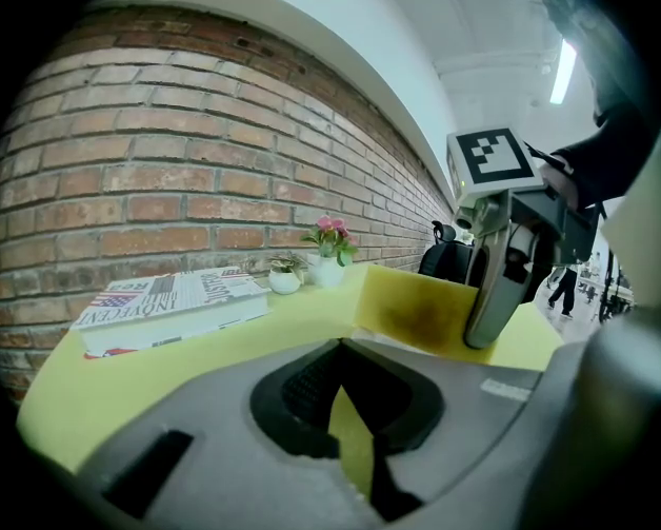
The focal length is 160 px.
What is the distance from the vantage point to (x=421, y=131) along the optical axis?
22.48 inches

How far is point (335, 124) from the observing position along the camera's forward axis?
0.42 m

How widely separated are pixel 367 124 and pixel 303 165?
1.312 ft

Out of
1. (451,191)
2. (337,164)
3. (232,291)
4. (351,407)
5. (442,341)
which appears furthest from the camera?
(451,191)

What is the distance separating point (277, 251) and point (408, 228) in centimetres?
87.0

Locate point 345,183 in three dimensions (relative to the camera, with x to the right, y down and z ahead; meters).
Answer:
(0.051, -0.277, 0.504)

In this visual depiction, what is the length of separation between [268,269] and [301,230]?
137mm

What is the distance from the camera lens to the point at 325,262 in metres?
0.32

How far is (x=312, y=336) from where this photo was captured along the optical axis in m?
0.18

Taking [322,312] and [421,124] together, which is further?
[421,124]

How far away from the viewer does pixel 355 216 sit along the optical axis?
0.57 meters

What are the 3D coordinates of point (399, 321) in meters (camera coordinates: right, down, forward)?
(0.070, 0.058, 0.149)

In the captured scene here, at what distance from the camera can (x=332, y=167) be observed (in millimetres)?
450

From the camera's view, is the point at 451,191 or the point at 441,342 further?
the point at 451,191

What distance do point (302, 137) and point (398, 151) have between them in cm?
61.6

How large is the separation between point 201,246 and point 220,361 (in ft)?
0.83

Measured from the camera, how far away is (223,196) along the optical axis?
279 mm

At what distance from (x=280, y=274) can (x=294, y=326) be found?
0.338 feet

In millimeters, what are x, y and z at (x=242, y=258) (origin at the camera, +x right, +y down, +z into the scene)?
(-199, -14, 334)

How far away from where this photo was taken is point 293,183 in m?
0.38

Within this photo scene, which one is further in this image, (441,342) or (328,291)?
(328,291)

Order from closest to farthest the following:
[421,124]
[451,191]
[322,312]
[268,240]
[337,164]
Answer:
1. [322,312]
2. [268,240]
3. [337,164]
4. [421,124]
5. [451,191]

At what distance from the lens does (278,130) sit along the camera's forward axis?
313 mm
